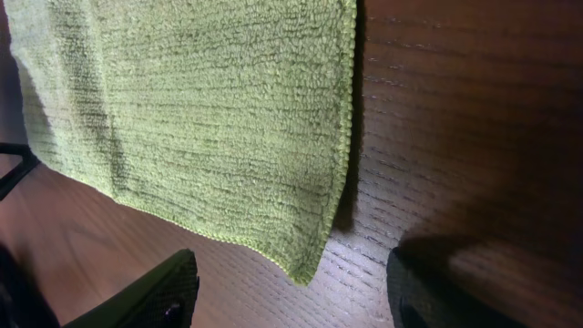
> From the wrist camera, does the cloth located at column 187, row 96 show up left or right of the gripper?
left
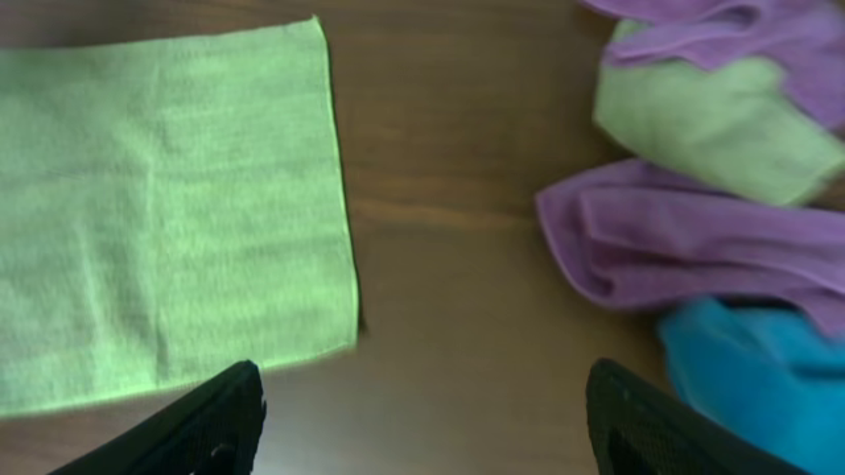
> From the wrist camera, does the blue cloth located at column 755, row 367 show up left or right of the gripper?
right
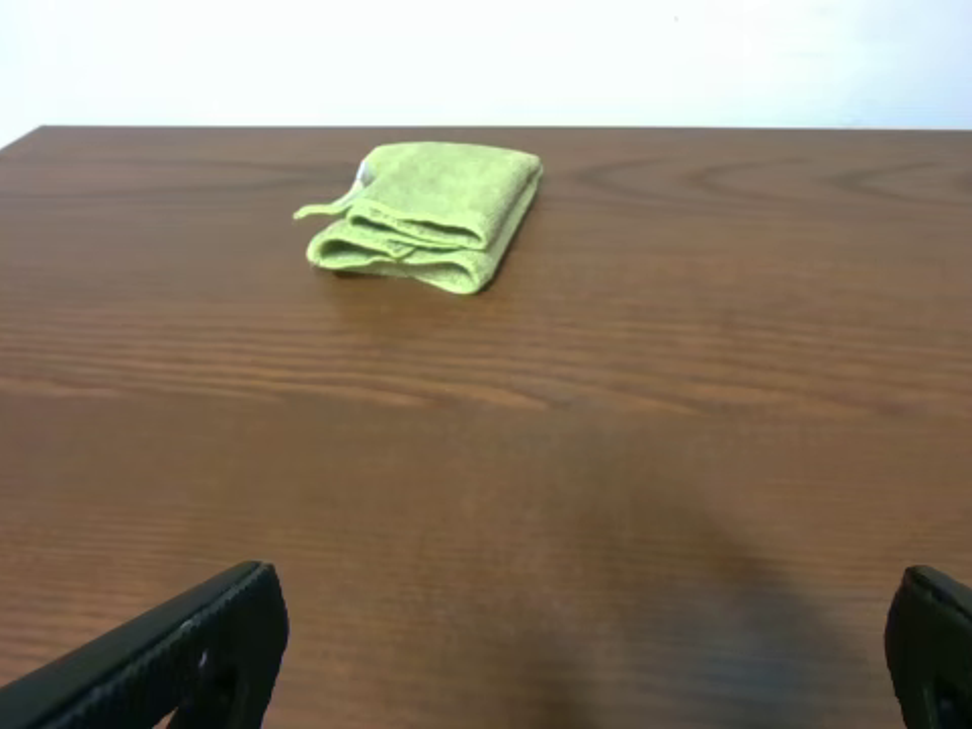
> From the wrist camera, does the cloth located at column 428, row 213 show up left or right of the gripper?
left
